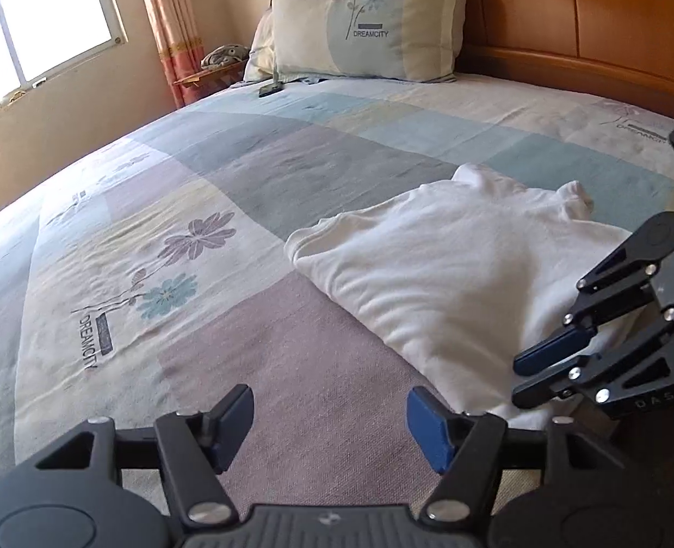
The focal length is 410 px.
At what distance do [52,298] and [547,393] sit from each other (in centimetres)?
56.7

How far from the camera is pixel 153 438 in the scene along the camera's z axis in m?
0.088

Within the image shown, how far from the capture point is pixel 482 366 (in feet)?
0.760

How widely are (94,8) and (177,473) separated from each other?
2809 millimetres

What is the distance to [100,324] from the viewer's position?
1.278 ft

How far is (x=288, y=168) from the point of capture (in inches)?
23.19

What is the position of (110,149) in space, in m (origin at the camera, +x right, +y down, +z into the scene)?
(-0.802, -0.456, 1.239)

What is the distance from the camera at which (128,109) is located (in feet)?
6.918

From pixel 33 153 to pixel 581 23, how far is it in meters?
2.632

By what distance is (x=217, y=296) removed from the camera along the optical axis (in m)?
0.383

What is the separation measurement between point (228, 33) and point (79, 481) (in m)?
2.783

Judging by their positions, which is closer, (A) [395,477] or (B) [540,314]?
(A) [395,477]

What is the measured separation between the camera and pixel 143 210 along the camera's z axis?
1.987 feet

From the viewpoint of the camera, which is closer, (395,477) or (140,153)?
(395,477)

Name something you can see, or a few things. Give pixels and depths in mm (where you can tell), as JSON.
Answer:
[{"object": "striped orange curtain", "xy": [165, 13], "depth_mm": 1858}, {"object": "folded white cotton garment", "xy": [458, 279], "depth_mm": 282}, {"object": "word DREAMCITY", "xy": [371, 34], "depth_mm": 883}, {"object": "curved orange-brown wooden headboard", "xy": [605, 2], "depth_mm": 552}, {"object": "bright window", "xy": [7, 29]}]

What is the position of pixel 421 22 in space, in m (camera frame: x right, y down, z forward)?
(0.197, -0.589, 0.800)

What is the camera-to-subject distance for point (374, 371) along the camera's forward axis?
10.76 inches

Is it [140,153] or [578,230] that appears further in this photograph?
[140,153]
